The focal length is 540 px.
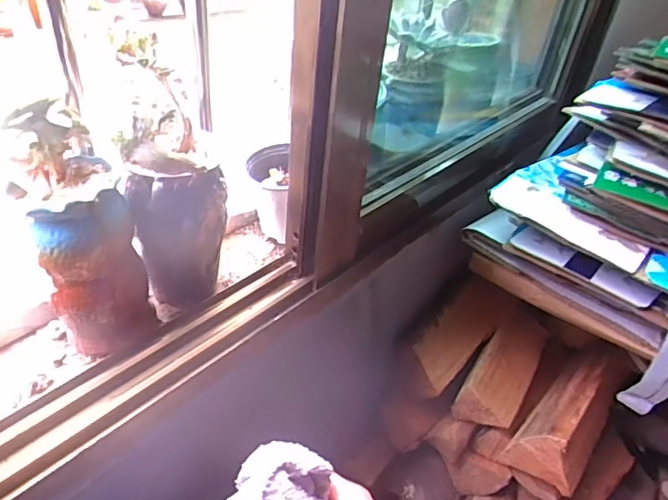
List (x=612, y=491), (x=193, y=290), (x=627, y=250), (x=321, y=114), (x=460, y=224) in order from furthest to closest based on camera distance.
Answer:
1. (x=612, y=491)
2. (x=460, y=224)
3. (x=627, y=250)
4. (x=193, y=290)
5. (x=321, y=114)

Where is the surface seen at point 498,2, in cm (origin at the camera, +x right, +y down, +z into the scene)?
(26.1, -39.1, 85.4)

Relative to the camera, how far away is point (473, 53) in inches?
29.91

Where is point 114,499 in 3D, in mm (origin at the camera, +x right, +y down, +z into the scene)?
(-256, 291, 630)

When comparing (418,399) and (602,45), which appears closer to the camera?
(418,399)

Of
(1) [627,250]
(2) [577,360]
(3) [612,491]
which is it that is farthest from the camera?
(2) [577,360]

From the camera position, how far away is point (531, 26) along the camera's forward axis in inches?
30.46

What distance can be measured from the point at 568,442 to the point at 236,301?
39.4cm

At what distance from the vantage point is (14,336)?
44.3cm

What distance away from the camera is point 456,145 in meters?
0.674

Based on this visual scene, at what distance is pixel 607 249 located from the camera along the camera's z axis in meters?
0.601

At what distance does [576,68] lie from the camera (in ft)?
2.599

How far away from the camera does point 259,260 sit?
1.860ft

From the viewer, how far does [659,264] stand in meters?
0.535

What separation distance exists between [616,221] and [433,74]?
0.828 ft

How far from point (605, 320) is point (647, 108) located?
242mm

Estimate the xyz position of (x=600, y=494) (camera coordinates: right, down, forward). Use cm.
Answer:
(37.0, 33.9, 75.0)

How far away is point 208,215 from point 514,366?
0.492 m

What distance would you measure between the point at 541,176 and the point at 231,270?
399 millimetres

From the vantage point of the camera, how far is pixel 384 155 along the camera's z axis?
61.5 centimetres

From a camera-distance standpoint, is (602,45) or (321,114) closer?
(321,114)

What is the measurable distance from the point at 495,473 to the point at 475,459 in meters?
0.029

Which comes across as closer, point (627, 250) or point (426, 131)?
point (627, 250)
